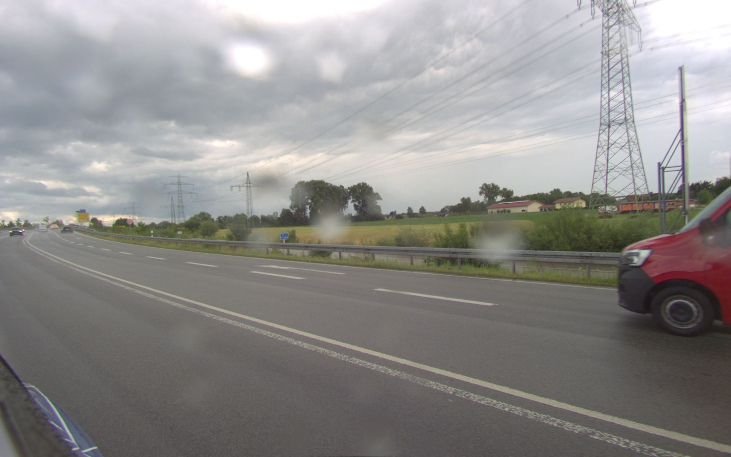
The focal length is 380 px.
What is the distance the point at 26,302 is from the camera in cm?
815

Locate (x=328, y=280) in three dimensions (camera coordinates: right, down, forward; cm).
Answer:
(-91, 152, 1114)

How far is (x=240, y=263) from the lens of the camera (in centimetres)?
1706

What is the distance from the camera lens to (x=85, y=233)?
2992 inches

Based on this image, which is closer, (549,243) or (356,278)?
(356,278)

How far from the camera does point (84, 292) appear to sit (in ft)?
31.2

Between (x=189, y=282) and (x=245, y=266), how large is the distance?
4.85 metres

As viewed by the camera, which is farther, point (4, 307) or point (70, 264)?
point (70, 264)

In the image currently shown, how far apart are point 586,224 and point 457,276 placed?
20905mm

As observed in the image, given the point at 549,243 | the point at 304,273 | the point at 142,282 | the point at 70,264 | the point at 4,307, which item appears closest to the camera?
the point at 4,307

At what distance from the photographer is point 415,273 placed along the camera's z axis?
12721 millimetres

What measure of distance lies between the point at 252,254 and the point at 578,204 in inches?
951

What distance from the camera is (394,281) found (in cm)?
1081

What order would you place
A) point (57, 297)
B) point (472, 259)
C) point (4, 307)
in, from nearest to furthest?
point (4, 307) → point (57, 297) → point (472, 259)

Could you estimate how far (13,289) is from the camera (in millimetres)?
10004

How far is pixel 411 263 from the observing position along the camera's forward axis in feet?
47.4

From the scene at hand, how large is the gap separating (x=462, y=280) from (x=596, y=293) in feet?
11.0

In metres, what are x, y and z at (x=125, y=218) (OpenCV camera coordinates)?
(-26.93, -0.97, 43.69)

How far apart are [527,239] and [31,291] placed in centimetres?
2913

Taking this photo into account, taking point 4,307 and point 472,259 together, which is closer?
point 4,307

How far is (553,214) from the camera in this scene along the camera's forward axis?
29.3 meters

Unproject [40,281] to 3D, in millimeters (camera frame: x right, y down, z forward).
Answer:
(-9573, 1590, 11391)

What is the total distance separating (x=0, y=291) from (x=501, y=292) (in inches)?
478
